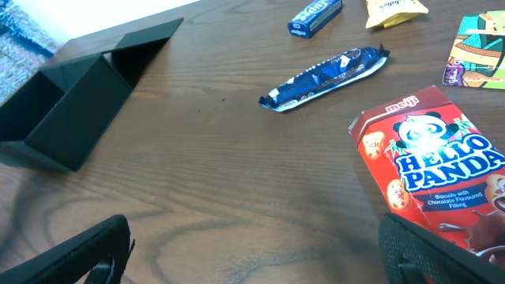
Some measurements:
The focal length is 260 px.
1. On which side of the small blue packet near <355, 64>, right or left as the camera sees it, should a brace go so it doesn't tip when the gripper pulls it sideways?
left
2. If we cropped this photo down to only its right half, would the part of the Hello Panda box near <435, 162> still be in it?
yes
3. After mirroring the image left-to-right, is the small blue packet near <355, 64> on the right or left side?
left
